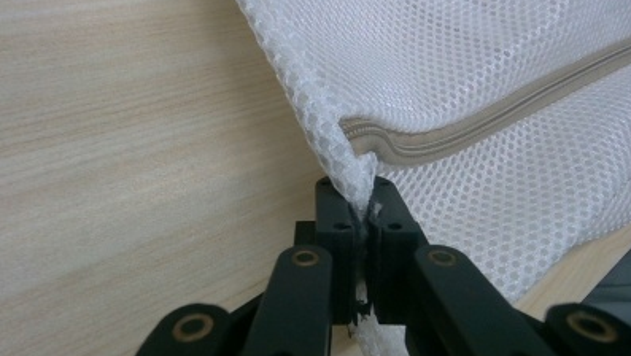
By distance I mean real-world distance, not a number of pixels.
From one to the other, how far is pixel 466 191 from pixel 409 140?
36mm

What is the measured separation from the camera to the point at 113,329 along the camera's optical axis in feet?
0.33

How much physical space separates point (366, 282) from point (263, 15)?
0.08m

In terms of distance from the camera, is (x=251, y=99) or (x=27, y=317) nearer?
(x=27, y=317)

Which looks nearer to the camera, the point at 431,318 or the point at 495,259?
the point at 431,318

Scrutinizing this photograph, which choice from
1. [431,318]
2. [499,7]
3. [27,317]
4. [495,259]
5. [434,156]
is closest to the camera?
[431,318]

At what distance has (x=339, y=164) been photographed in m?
0.09

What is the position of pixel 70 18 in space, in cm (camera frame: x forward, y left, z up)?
(12.2, 8.5, 5.6)

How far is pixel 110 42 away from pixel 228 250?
85mm

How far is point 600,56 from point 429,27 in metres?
0.12

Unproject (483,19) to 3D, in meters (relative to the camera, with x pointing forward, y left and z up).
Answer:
(0.182, -0.091, 0.085)

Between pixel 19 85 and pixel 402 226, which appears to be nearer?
pixel 402 226

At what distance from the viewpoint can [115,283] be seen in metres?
0.10

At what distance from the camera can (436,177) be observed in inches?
5.71

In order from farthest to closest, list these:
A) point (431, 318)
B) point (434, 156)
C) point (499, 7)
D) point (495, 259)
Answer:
point (499, 7) → point (434, 156) → point (495, 259) → point (431, 318)

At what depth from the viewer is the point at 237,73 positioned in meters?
0.14

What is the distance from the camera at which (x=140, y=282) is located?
4.13 inches

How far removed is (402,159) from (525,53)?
4.17 inches

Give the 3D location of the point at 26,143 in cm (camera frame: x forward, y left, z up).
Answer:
(10.6, 8.7, 1.0)

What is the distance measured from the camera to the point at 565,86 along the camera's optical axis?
18.9 cm

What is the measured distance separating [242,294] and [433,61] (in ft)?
0.45

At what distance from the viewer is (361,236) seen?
3.53 inches

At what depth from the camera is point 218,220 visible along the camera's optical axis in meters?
0.12
